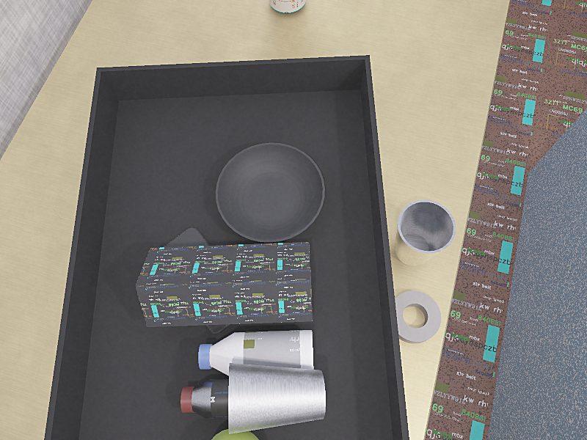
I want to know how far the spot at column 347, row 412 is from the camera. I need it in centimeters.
61.5
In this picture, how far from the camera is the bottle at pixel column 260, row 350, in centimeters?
58.7
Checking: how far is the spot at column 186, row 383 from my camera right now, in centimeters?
63.4
